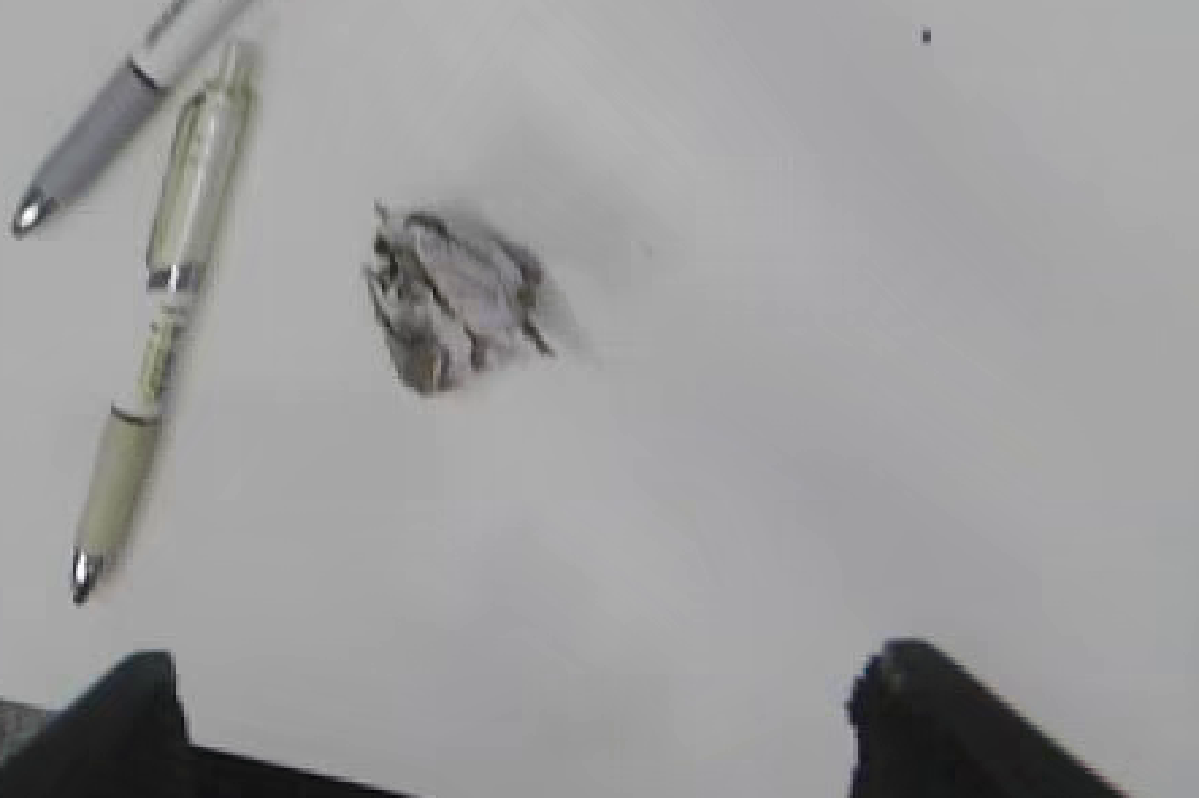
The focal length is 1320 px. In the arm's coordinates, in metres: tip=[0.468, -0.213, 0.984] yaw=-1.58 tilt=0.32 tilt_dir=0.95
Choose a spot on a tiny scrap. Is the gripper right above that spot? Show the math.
Tiny scrap: pixel (453, 288)
Where the gripper would land: (719, 314)
Gap right in the image ≈ -0.056 m
Gap up in the image ≈ 0.008 m
Image right, in the arm's axes = (cos(yaw), sin(yaw)) = (cos(-1.58), sin(-1.58)) = (-0.009, -1.000)
Image up, in the arm's axes = (-sin(yaw), cos(yaw)) = (1.000, -0.009)
Move = gap right × image right + gap up × image up = -0.056 × (-0.009, -1.000) + 0.008 × (1.000, -0.009) = (0.009, 0.056) m
Target = tip + move = (0.468, -0.213) + (0.009, 0.056) = (0.477, -0.157) m
Length of the move = √(0.009² + 0.056²) = 0.057 m
Lined up (within 0.02 m)? 0.057 ≥ 0.02, so no
